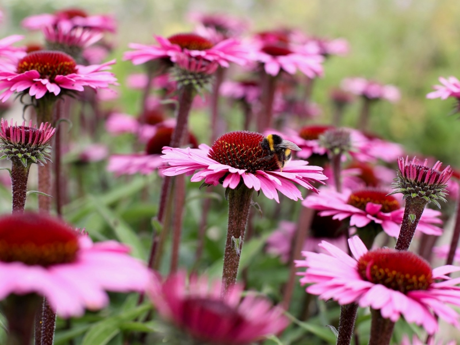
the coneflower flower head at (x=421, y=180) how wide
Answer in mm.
27 mm
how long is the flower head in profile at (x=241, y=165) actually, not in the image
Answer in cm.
8.9 cm
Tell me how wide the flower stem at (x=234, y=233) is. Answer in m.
0.009 m
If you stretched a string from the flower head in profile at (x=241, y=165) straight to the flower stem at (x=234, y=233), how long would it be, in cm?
3.7 cm
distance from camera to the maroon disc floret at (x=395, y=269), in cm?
34.3 cm
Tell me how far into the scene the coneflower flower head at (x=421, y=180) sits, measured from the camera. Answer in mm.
397 mm
